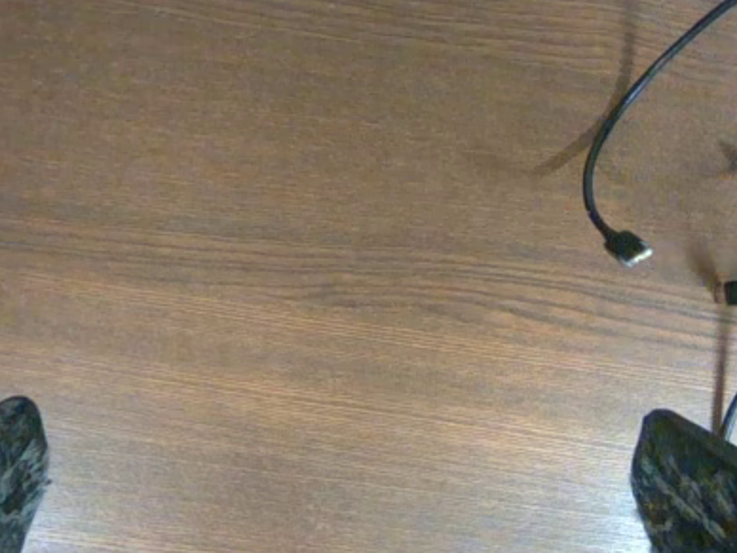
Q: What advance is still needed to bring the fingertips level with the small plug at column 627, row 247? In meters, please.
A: approx. 0.269 meters
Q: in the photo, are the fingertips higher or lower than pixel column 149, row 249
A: lower
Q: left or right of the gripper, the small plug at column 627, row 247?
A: right
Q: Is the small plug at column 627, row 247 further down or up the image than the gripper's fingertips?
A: up
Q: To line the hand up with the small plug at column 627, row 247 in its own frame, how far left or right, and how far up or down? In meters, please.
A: 0.173 meters to the right, then 0.114 meters down
